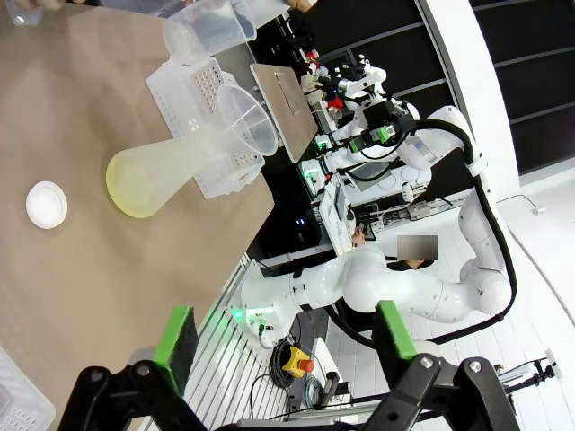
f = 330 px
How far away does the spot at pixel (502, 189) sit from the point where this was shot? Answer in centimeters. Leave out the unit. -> 396.0
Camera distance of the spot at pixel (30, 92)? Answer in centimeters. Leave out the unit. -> 29.5
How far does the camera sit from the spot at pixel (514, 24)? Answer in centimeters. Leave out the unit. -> 288.1
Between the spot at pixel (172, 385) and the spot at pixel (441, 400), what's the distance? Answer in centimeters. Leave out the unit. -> 9.2
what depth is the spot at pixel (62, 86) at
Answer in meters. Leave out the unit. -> 0.349
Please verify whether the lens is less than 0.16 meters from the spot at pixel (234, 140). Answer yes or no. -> no
